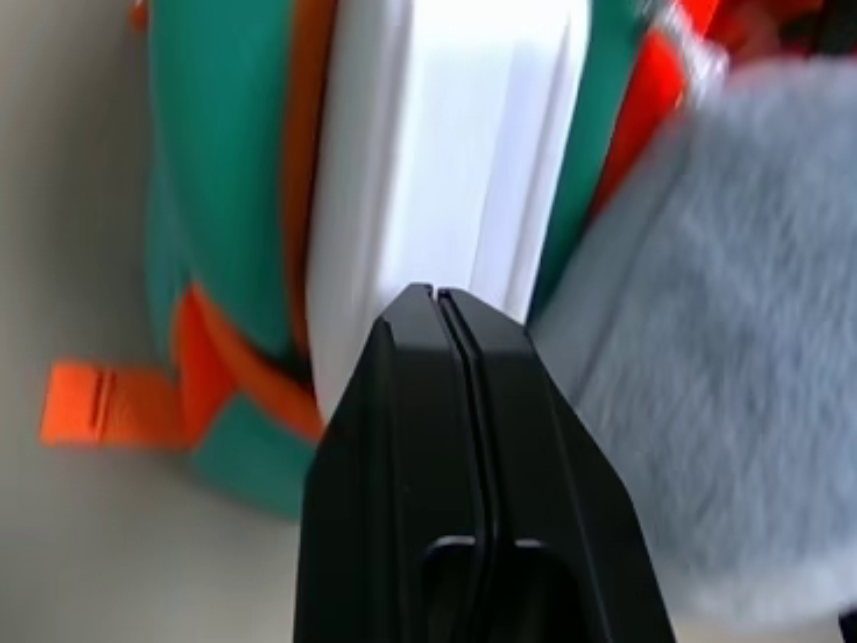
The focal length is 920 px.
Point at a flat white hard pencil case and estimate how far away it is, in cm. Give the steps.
Location: (443, 140)
Edges: (319, 154), (555, 182)
Span in the image = √((555 − 319)² + (182 − 154)²) = 238 px
True span ≈ 3.4 cm
Distance from the camera = focal length × true span / span in the image = 920 × 3.4 / 238 = 13.1 cm
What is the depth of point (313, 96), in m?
0.134
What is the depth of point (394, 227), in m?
0.126
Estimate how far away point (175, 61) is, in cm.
12.9
